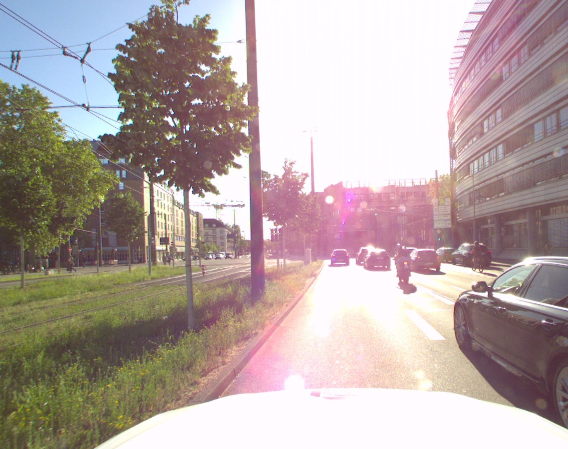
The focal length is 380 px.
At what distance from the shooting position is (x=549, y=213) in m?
26.3

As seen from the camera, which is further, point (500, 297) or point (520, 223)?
point (520, 223)

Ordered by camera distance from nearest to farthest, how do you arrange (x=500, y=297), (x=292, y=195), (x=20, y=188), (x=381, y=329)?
(x=500, y=297)
(x=381, y=329)
(x=292, y=195)
(x=20, y=188)

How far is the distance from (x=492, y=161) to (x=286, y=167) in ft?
85.8

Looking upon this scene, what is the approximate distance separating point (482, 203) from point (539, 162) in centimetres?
1065

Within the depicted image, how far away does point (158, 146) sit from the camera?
6610 mm

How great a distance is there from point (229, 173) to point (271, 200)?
10.9 metres

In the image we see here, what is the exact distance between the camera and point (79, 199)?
45.1 metres

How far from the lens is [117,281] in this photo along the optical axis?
73.4 ft

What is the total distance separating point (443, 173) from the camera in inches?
2572

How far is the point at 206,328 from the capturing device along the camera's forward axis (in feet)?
23.4

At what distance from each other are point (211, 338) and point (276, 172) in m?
12.9

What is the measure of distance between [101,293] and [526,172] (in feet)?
97.0

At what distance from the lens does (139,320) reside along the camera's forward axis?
27.4 ft

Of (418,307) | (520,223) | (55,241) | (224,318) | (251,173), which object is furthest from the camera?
(55,241)

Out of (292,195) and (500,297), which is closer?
(500,297)

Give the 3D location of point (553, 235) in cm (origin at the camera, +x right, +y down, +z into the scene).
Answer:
(2026, 77, 2565)

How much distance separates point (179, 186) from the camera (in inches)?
283

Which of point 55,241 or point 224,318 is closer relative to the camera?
point 224,318

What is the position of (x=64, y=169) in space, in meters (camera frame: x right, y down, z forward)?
(-22.34, -5.50, 43.10)

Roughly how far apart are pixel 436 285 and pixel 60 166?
43.2 meters

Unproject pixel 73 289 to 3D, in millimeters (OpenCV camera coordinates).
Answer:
(-9719, 3089, 19117)

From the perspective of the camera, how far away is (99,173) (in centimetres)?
5004
